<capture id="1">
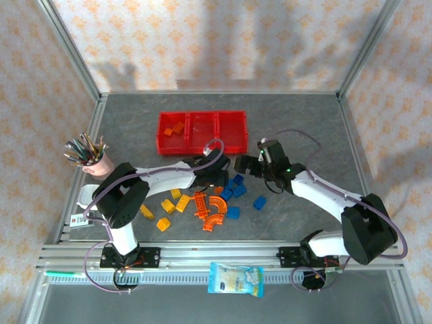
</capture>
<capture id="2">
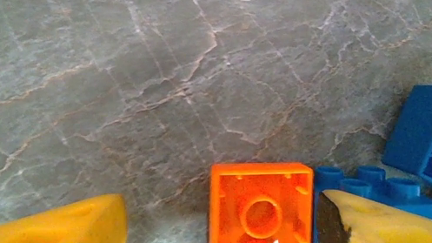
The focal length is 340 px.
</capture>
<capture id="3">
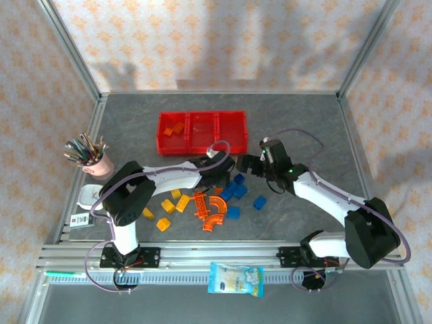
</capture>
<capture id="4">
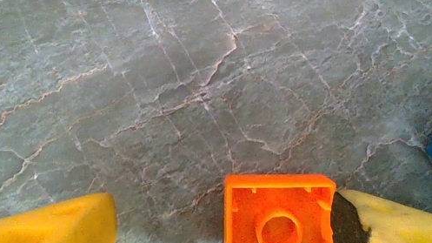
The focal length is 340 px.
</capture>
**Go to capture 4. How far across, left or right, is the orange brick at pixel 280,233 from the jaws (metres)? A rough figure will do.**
0.02m to the right

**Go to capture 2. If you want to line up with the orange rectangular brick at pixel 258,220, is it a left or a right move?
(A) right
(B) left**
A

